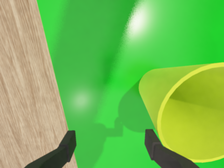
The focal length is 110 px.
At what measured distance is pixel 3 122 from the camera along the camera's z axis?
3.782 feet

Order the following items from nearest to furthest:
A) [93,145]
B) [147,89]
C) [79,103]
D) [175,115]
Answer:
[147,89], [175,115], [79,103], [93,145]

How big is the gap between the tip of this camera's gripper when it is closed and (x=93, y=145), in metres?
0.14

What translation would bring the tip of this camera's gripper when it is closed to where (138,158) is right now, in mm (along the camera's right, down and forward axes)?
(56, 106, 119)

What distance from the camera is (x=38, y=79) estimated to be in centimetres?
105.7

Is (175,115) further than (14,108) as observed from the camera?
No

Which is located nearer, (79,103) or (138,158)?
(79,103)

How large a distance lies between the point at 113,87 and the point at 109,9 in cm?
11.9

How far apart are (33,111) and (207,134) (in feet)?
4.66

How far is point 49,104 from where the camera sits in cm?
112.0

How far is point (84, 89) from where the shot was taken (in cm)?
18.2

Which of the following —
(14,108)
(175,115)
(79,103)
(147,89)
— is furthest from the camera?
(14,108)

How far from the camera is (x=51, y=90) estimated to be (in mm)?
1084

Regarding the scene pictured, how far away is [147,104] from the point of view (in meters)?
0.12

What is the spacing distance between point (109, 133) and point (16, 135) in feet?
5.06

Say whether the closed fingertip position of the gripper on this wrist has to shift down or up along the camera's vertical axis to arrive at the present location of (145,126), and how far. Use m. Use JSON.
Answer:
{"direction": "down", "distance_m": 0.031}

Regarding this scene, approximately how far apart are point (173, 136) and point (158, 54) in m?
0.12

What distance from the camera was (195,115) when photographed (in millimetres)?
133

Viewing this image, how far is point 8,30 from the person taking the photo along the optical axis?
37.29 inches

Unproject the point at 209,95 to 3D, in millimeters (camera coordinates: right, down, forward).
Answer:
(115, 13, 123)

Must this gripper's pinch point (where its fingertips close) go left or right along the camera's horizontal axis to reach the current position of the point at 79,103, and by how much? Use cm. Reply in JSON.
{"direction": "left", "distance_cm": 5.6}

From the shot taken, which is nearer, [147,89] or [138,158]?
[147,89]

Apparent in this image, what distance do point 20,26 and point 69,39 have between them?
46.30 inches

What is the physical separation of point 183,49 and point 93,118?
0.640 ft

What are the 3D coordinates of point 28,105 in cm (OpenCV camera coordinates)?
(-88.9, 22.5, 111.5)

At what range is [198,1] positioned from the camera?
6.13 inches

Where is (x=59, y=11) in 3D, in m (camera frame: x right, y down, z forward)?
(-0.077, -0.106, 0.154)
